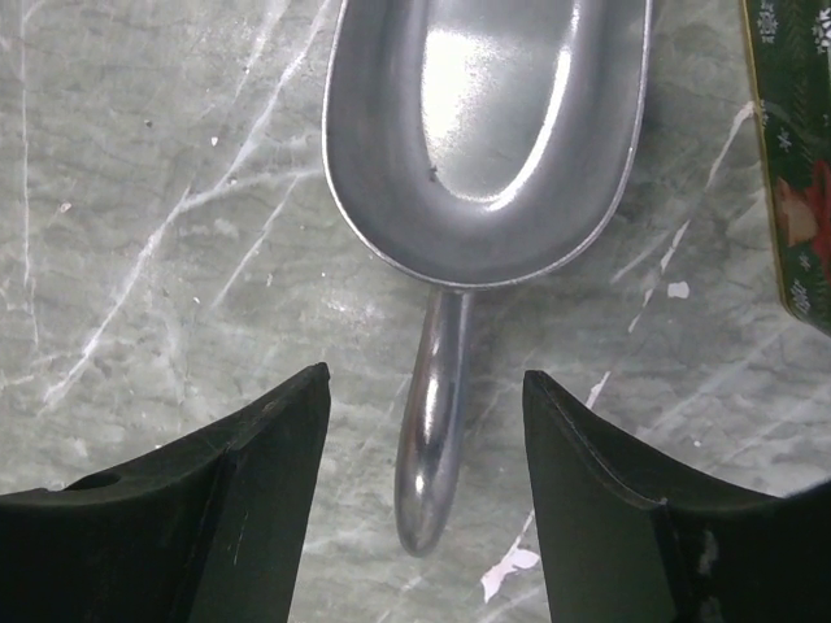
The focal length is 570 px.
TCP to the metal scoop seen at (486,94) along tool axis:
0.084 m.
the metal scoop seen at (486,94) horizontal offset from tool tip:
0.018 m to the right.
